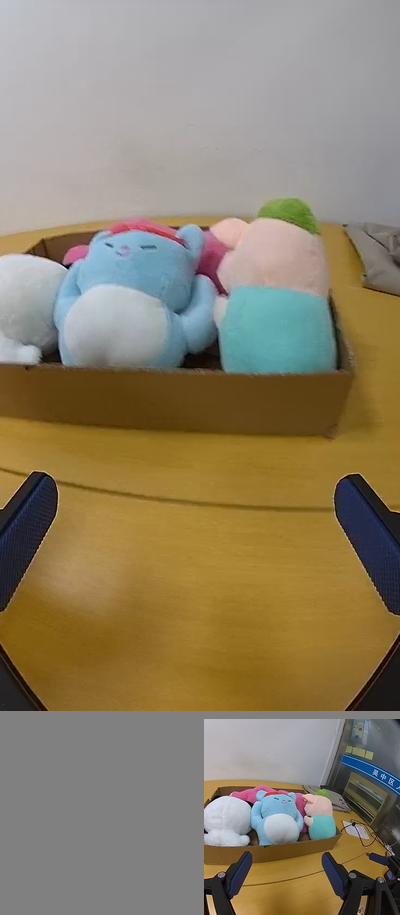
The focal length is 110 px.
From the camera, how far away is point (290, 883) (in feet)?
0.808

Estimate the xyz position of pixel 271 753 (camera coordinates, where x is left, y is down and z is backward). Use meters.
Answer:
(0.215, -0.497, -0.720)

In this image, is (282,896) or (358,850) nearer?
(282,896)

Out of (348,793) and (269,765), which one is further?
(348,793)

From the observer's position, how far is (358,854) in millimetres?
426

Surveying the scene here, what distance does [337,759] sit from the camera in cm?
95.6

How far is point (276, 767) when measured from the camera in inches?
31.61

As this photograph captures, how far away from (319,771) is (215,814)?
991 mm

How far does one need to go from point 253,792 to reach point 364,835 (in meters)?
0.625

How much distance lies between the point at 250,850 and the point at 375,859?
0.294 m

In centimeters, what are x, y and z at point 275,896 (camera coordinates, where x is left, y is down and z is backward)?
(5.7, 19.0, -20.2)

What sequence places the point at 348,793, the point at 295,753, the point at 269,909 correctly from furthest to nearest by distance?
the point at 348,793 > the point at 295,753 > the point at 269,909

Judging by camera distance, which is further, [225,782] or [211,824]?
[225,782]

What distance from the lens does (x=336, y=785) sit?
1.077 meters

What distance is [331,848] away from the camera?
0.402m

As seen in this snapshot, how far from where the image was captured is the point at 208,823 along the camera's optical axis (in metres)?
0.195

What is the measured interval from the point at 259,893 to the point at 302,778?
0.949m

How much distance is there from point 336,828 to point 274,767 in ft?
2.286

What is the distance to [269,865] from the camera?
268 mm

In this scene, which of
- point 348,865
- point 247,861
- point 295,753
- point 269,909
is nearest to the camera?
point 247,861

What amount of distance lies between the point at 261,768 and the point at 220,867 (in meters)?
0.769

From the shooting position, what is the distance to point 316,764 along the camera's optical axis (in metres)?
0.939

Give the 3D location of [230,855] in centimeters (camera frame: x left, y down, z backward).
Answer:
(16.1, 8.8, -19.7)
